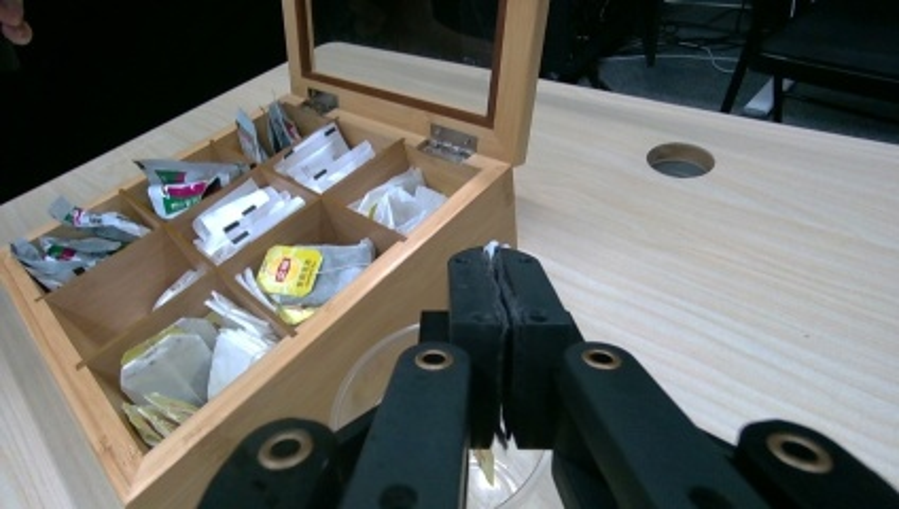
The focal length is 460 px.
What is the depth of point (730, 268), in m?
0.28
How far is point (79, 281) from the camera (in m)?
0.25
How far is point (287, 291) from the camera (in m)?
0.24
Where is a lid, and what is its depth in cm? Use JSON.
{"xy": [425, 64], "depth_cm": 30.0}
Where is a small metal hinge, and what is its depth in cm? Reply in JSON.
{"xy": [450, 143], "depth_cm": 29.2}
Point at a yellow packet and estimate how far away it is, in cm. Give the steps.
Position in the image: (291, 264)
Endpoints: (262, 268), (317, 273)
Apparent size = sqrt((317 - 262)**2 + (273 - 268)**2) = 55 px
Physical size ~ 3.1 cm
Depth = focal length * physical size / apparent size = 460 * 3.1 / 55 = 25.9 cm
